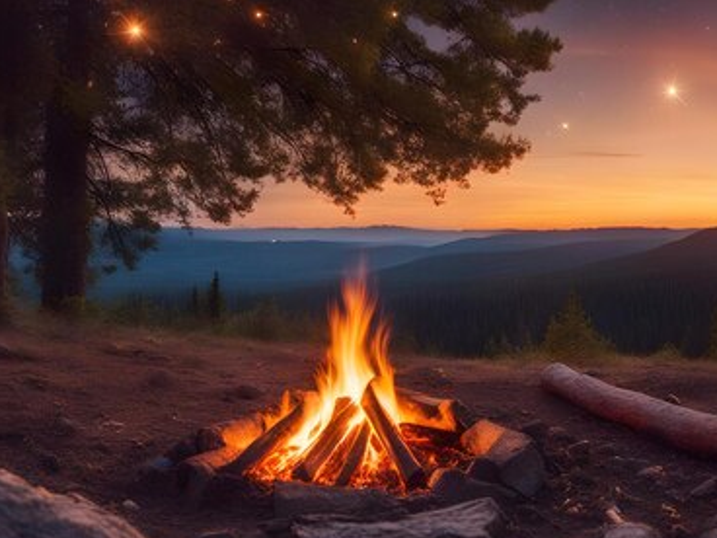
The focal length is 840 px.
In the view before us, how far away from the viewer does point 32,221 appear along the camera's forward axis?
1638 centimetres

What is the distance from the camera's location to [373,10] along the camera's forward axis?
10.8 meters

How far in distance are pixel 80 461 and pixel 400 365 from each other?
642cm

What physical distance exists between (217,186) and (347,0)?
480cm

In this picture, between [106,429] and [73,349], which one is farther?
[73,349]

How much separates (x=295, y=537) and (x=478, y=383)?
18.9 ft

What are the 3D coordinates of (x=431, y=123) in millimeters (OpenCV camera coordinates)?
(1133, -2242, 12945)

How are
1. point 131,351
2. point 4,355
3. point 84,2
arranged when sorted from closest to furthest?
point 4,355
point 131,351
point 84,2

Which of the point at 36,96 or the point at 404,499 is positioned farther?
the point at 36,96

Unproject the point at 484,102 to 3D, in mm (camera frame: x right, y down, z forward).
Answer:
(2001, -2646, 13294)

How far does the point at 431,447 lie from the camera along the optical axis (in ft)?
24.1

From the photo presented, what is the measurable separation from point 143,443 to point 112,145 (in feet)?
29.4

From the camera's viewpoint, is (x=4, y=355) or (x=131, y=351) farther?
(x=131, y=351)

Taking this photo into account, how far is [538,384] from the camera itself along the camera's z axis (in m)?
10.4

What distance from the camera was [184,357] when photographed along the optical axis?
11636 millimetres

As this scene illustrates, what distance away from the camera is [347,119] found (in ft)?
43.2

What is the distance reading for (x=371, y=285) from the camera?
8.30 m

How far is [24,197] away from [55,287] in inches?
65.9

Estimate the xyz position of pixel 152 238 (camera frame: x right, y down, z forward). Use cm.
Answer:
(-409, -60, 1682)

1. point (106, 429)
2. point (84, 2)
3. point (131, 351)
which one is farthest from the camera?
point (84, 2)

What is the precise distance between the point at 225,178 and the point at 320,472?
889 cm

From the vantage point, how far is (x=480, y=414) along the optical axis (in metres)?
8.72

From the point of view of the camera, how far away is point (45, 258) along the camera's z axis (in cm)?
1484
